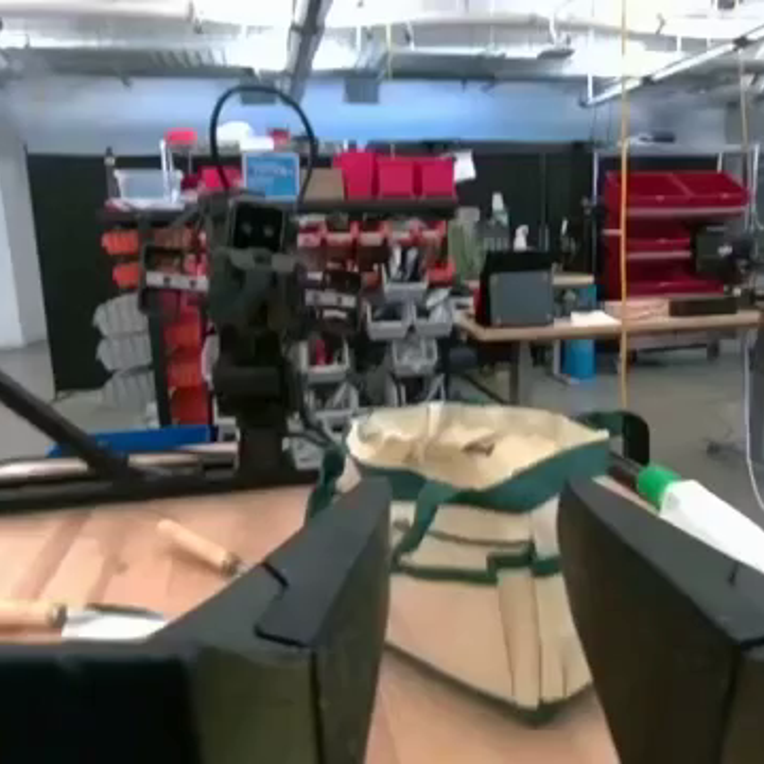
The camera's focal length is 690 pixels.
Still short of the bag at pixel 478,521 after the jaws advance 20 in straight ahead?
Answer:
No
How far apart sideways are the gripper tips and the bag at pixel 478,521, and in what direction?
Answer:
1.0 in to the right
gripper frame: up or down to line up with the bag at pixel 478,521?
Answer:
Down
